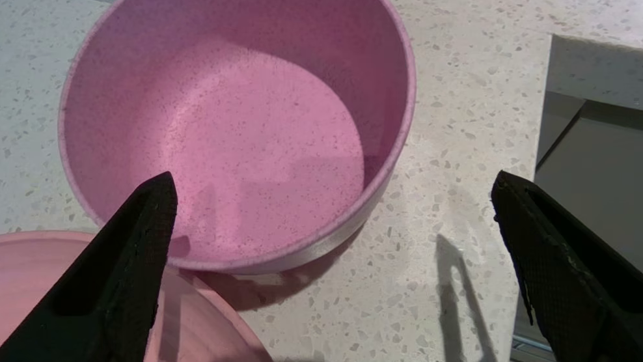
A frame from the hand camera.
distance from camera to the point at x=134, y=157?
17.3 centimetres, roughly.
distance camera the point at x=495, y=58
The camera is 21.8 centimetres from the point at x=495, y=58.
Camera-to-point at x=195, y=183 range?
The depth is 18.2 centimetres.
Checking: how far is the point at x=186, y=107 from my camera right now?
Depth: 19.4 centimetres.
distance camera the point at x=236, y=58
It's roughly 19.7 centimetres from the lens.
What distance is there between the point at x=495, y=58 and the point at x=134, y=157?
17.8 centimetres
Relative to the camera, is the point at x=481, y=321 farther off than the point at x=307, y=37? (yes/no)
No.
